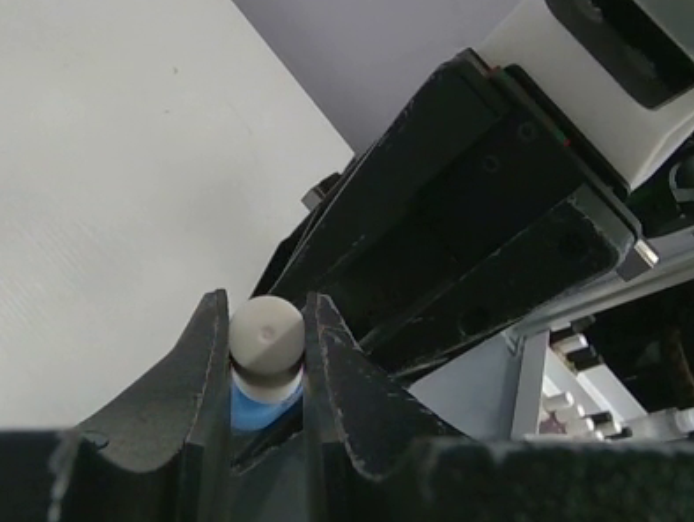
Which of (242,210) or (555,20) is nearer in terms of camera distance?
(555,20)

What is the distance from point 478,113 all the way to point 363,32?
666 millimetres

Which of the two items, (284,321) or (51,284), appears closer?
(284,321)

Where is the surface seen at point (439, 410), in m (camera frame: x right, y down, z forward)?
(0.099, 0.161, 0.775)

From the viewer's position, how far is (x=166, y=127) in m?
0.626

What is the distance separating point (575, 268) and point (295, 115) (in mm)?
636

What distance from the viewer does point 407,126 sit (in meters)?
0.197

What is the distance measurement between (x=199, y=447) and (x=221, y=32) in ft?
2.420

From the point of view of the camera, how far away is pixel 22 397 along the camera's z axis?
0.434 metres

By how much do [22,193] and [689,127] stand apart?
0.444m

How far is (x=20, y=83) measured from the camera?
1.706 ft

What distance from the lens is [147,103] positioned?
620mm

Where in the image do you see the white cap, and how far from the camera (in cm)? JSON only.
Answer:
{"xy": [268, 325], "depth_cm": 12.8}

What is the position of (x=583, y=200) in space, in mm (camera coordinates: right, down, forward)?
(62, -16, 188)

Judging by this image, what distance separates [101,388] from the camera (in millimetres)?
480

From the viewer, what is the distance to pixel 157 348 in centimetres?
53.1

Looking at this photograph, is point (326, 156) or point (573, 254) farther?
point (326, 156)

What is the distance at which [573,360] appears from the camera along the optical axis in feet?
3.184
